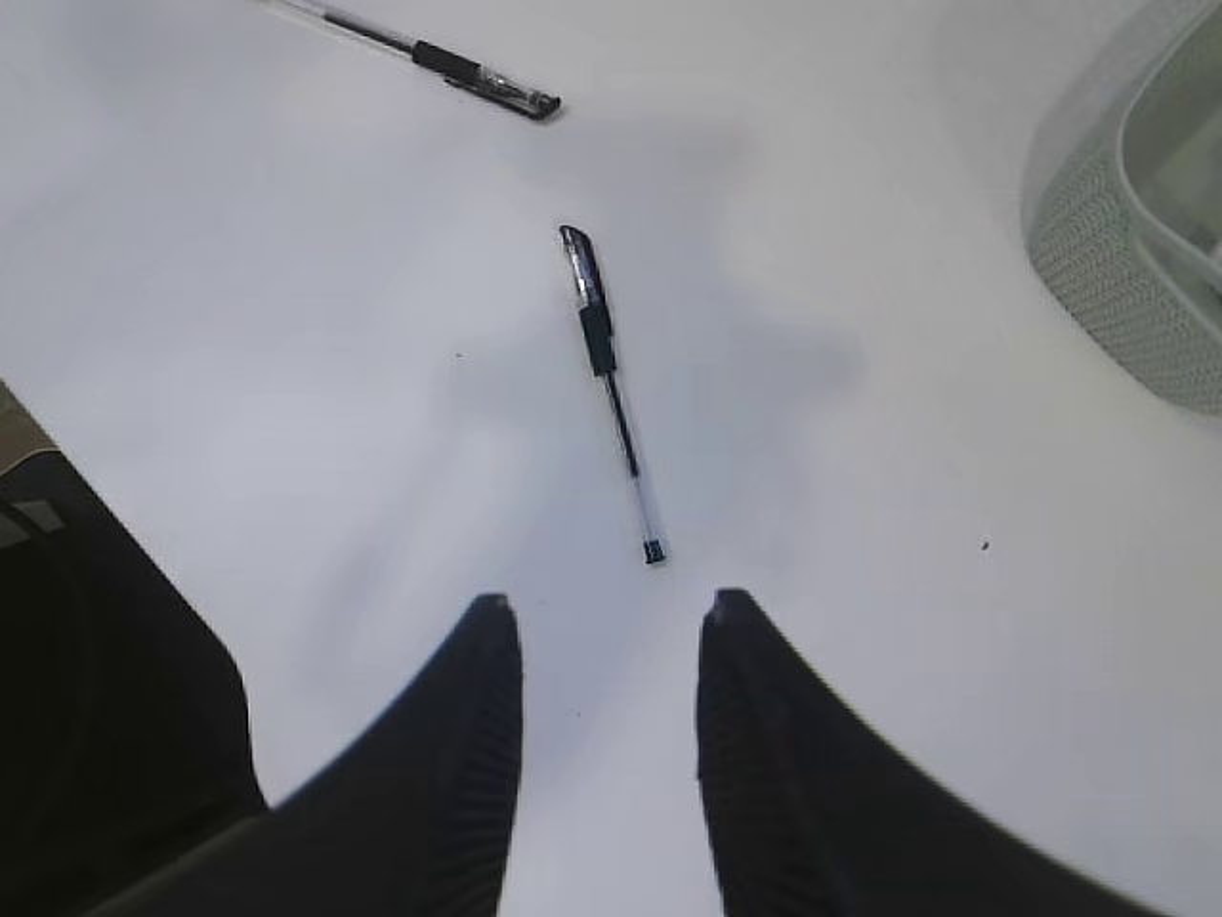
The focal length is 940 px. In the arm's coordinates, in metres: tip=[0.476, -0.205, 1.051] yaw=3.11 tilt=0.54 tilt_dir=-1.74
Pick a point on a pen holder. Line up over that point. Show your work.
Pen holder: at (1127, 230)
Going straight down, the gripper lands at: (539, 554)
Error right in the image ≈ 0.218 m
Error up in the image ≈ 0.121 m
Image right, in the arm's axes = (cos(yaw), sin(yaw)) = (cos(3.11), sin(3.11)) = (-1.000, 0.032)
Image up, in the arm's axes = (-sin(yaw), cos(yaw)) = (-0.032, -1.000)
Move = error right × image right + error up × image up = 0.218 × (-1.000, 0.032) + 0.121 × (-0.032, -1.000) = (-0.222, -0.114) m
New position = tip + move = (0.476, -0.205) + (-0.222, -0.114) = (0.254, -0.319) m
Length of the move = √((-0.222)² + (-0.114)²) = 0.250 m
Already lined up (within 0.02 m)? 0.250 ≥ 0.02, so no
